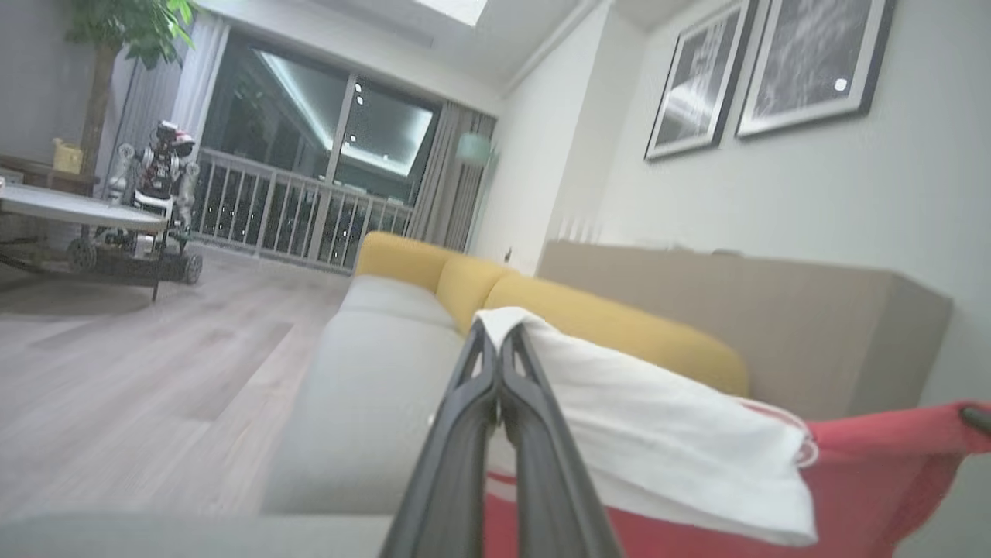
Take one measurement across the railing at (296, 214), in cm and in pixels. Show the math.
True span ≈ 83.0 cm
Edge pixels: (285, 258), (307, 177)
Span in the image = √((307 − 285)² + (258 − 177)²) = 84 px
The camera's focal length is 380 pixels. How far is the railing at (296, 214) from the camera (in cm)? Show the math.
Depth = focal length × true span / span in the image = 380 × 83.0 / 84 = 375.5 cm
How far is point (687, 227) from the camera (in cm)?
149.5
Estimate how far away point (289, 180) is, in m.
3.621
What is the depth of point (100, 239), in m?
2.242
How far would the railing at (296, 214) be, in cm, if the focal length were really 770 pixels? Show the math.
Depth = focal length × true span / span in the image = 770 × 83.0 / 84 = 760.8 cm
